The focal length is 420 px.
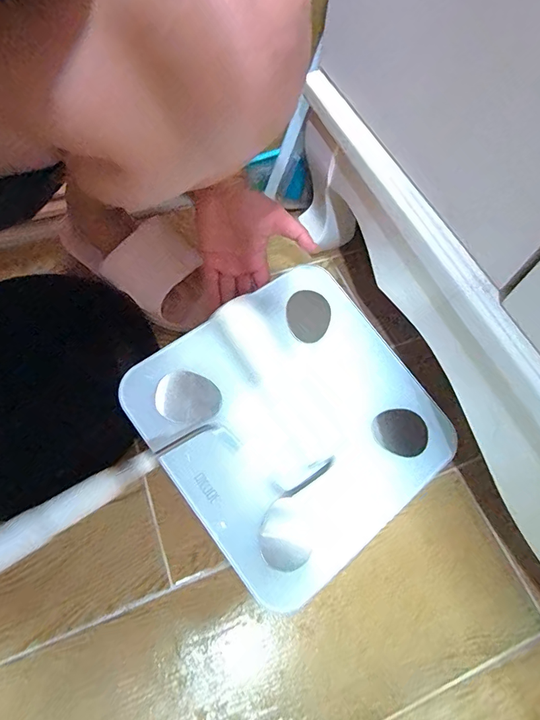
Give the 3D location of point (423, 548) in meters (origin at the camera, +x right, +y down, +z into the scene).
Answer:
(0.146, 0.179, 0.397)

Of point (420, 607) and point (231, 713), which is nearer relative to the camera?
point (231, 713)

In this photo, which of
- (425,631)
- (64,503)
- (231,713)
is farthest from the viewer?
(425,631)

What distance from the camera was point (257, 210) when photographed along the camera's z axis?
0.394m

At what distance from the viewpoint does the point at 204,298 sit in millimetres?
494

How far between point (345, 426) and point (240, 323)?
0.469ft

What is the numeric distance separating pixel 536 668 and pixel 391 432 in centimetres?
22.6

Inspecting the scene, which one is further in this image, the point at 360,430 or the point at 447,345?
the point at 360,430

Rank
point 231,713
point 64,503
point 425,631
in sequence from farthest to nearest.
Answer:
point 425,631, point 231,713, point 64,503

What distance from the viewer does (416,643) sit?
359mm

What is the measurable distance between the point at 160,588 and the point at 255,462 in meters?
0.139

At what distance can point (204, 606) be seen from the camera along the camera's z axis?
36.5 cm

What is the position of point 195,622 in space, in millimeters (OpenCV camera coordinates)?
(-65, 226, 359)

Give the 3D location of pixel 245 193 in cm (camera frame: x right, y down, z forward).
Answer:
(-2.2, -15.5, 38.9)

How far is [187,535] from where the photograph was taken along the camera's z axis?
0.391 meters

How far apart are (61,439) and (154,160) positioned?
353 mm

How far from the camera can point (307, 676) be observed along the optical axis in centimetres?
34.3

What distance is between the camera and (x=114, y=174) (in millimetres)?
226

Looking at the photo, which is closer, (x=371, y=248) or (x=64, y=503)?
(x=64, y=503)

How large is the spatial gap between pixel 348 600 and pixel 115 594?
0.205 meters

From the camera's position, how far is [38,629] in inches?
13.67

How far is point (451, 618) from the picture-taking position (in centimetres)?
36.9
